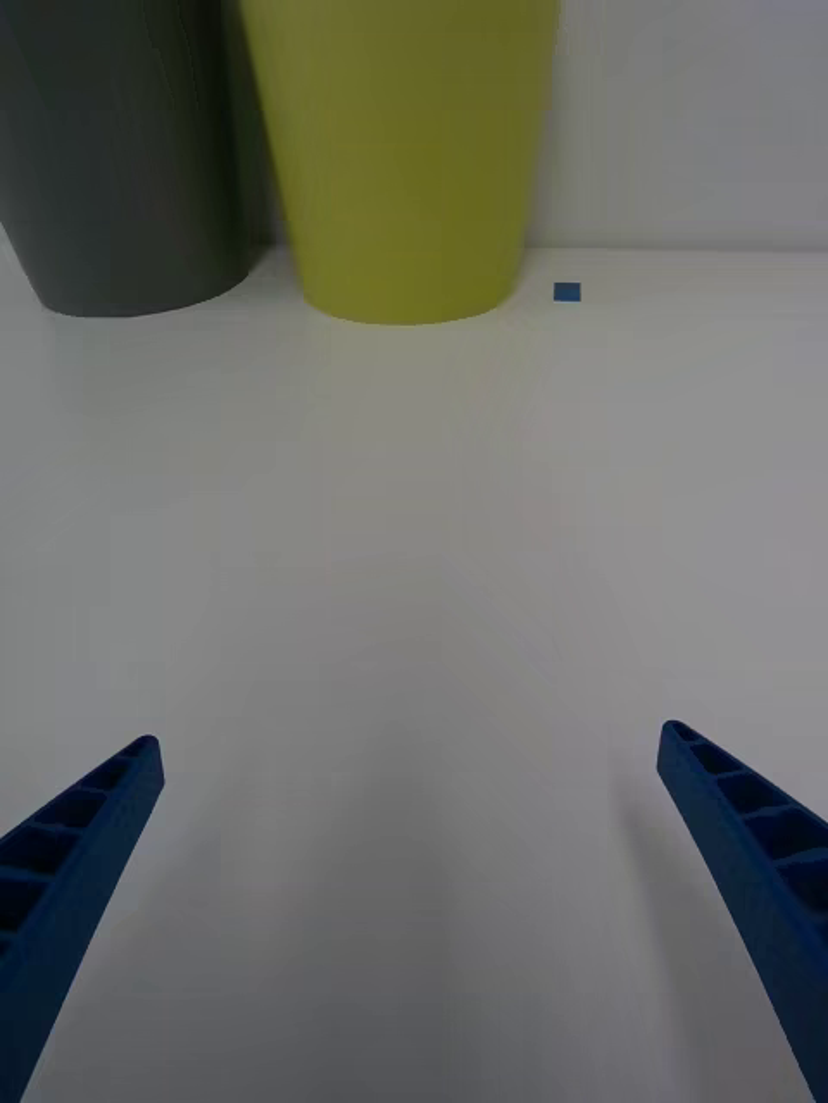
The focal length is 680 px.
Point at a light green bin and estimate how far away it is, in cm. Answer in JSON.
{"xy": [406, 157], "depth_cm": 37.2}
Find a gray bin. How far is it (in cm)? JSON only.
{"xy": [121, 157], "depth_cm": 40.4}
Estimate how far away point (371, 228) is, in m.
0.402
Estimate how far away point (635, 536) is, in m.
0.267
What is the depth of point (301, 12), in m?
0.331
